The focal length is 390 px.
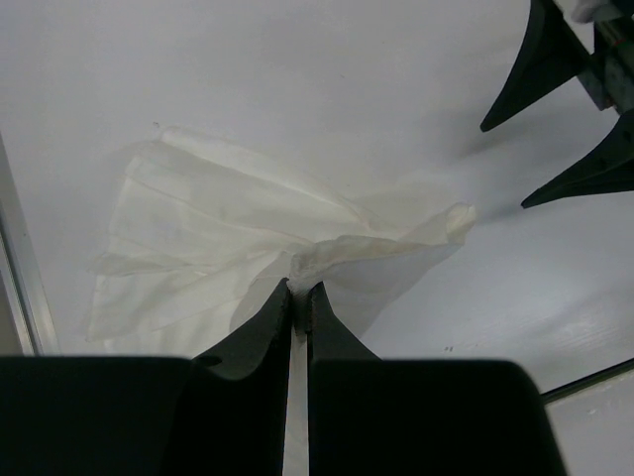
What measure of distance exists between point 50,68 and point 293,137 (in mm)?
271

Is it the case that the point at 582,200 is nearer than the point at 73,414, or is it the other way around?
the point at 73,414

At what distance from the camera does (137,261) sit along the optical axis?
40.5 cm

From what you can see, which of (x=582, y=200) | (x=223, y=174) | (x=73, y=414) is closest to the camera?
(x=73, y=414)

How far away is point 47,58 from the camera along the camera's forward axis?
16.32 inches

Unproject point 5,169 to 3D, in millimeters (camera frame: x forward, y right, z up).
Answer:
(401, -325, 76)

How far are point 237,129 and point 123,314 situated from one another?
23.0 centimetres

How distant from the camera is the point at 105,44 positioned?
422mm

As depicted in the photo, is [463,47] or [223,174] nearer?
[223,174]

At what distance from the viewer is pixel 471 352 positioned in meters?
0.433

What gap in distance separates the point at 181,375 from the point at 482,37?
1.802 ft

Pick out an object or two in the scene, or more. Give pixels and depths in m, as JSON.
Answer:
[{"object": "clothing", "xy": [217, 238], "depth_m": 0.416}]

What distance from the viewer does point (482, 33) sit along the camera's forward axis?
46.9 centimetres

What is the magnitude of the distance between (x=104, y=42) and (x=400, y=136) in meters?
0.344

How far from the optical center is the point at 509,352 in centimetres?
43.8

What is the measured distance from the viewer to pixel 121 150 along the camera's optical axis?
16.29 inches

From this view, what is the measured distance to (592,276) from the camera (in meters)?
0.454

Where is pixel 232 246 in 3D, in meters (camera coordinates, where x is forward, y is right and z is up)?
(0.416, -0.091, -0.005)
